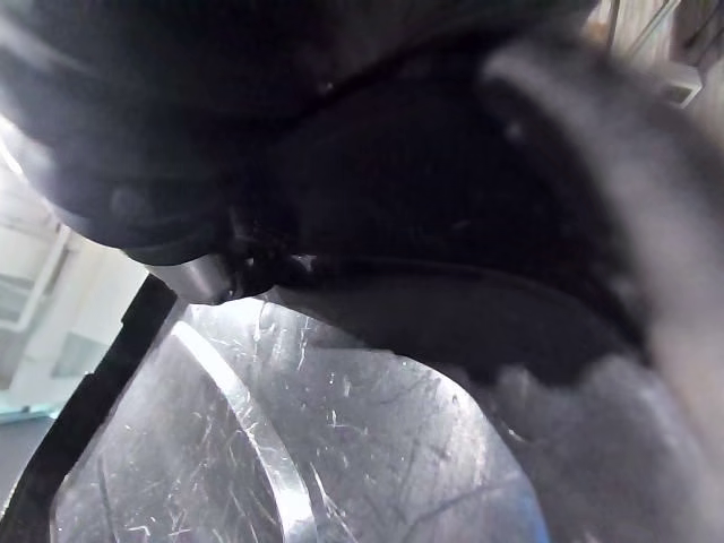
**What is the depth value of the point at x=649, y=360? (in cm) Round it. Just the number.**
6

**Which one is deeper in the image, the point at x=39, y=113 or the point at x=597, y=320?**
point at x=597, y=320

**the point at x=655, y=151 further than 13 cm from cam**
no

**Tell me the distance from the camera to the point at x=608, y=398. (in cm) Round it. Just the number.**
6

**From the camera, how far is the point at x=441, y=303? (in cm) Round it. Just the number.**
8

